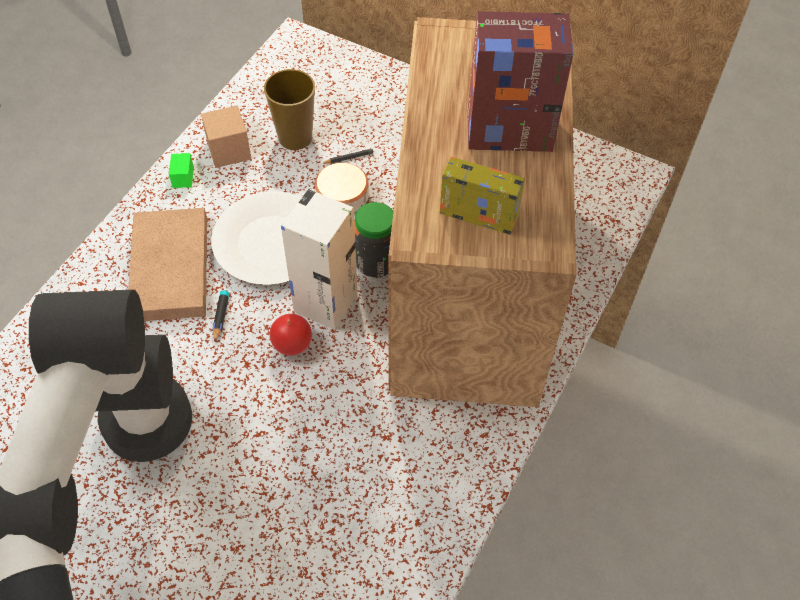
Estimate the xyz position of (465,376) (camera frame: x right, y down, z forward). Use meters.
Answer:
(0.087, 0.102, 1.278)

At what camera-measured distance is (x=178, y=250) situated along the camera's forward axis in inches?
56.75

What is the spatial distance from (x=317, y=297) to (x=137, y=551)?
0.41 metres

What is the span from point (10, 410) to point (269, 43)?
0.80 metres

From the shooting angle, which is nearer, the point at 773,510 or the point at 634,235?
the point at 634,235

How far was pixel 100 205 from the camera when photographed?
2.38 metres

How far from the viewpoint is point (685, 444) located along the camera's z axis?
2041 millimetres

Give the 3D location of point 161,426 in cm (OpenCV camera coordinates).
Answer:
(-31.6, 16.8, 127.4)

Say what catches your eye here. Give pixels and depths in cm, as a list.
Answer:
- plate [254, 237]: 148.6 cm
- jar [373, 238]: 136.8 cm

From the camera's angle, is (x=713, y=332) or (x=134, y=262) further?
(x=713, y=332)

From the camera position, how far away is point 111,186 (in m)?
2.42

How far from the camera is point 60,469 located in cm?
103.0

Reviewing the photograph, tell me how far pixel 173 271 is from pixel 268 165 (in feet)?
0.86

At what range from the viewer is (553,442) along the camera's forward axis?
204.1cm

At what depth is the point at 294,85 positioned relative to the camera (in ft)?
5.10

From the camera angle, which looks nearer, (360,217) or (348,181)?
(360,217)

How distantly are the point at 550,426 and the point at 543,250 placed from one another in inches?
41.09

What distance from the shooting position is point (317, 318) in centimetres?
139.6
